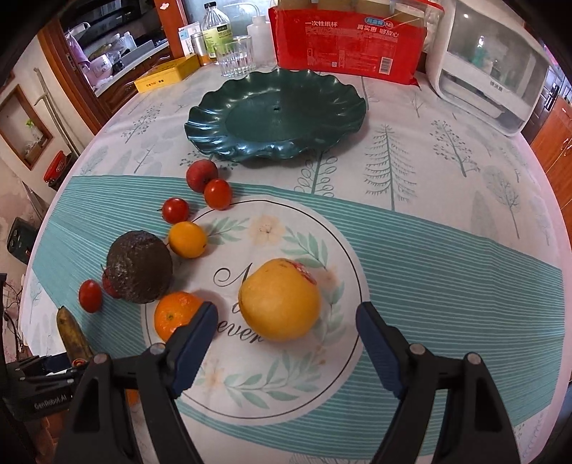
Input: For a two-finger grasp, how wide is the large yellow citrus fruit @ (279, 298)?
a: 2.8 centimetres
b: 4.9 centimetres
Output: b
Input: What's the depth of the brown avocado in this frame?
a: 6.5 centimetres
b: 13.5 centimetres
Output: b
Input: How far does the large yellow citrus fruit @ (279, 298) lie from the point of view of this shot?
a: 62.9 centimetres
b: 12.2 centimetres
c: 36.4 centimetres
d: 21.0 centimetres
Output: b
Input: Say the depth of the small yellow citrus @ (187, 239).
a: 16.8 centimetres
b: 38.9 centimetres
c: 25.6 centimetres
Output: a
